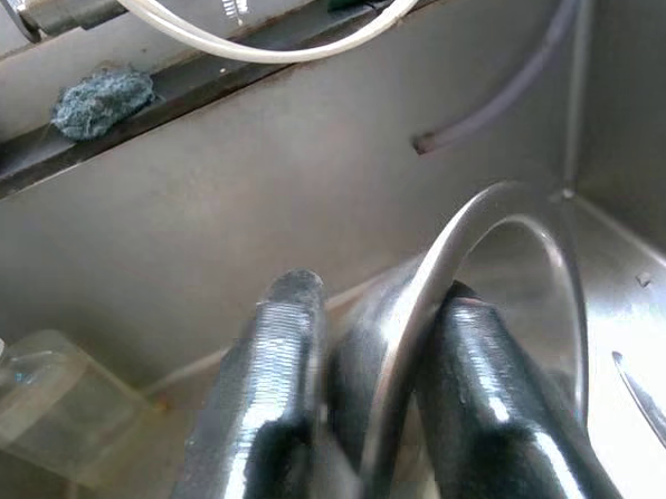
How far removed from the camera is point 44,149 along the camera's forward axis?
0.277m

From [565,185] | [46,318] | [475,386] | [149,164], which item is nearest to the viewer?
[475,386]

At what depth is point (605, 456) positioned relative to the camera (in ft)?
0.926

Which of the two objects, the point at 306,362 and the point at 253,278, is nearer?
the point at 306,362

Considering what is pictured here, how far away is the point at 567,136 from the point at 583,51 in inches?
2.93

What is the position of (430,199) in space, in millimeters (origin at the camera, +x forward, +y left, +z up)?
(381, -84, 43)

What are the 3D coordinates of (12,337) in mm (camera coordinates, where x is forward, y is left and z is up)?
(332, 241, -67)

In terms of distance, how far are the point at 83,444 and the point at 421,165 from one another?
347 mm

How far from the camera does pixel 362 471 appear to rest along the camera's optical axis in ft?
0.231

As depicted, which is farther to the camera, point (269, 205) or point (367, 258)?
point (367, 258)

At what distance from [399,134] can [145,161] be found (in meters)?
0.181

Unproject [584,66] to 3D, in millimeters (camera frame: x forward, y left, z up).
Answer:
(338, -192, 140)

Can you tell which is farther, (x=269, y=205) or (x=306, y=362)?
(x=269, y=205)

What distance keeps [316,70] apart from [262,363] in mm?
260

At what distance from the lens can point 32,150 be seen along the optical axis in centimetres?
28.1

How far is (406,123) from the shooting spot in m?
0.332

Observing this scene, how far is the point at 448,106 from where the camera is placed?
1.093ft

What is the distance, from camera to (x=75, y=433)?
33.7 centimetres

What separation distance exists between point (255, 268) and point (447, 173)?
6.99 inches

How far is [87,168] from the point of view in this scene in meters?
0.277

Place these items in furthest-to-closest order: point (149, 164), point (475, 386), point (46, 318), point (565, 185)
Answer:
point (565, 185)
point (46, 318)
point (149, 164)
point (475, 386)

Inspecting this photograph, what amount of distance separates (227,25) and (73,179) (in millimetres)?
142

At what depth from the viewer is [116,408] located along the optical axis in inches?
13.82
